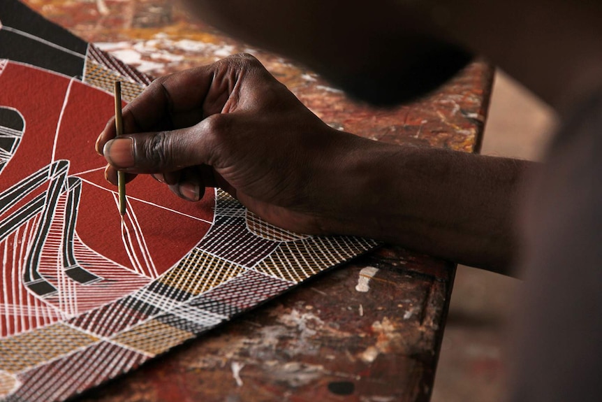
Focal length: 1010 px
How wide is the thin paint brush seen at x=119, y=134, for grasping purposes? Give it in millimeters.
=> 4
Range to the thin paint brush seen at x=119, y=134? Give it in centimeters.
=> 64.9
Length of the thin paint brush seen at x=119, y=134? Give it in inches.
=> 3.5
